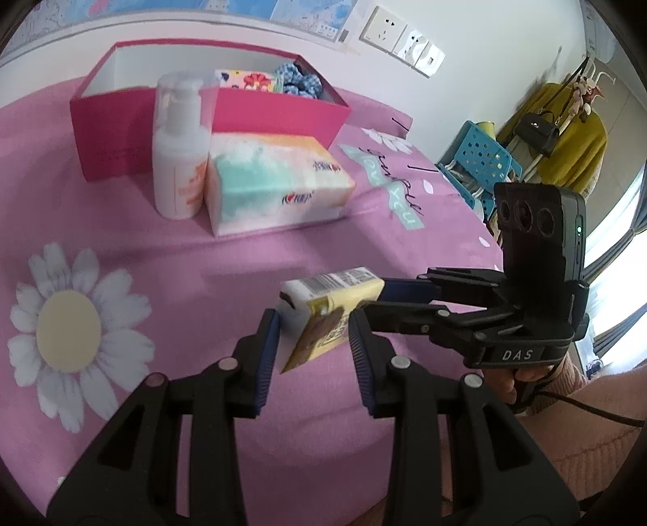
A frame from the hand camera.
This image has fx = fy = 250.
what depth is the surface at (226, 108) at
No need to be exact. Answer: 18 centimeters
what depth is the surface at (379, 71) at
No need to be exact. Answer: 42 centimeters
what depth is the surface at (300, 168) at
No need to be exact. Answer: 20 centimeters
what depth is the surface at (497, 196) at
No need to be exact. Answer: 16 centimeters
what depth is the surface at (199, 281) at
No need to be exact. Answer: 17 centimeters
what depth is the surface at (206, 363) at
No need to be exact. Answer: 14 centimeters
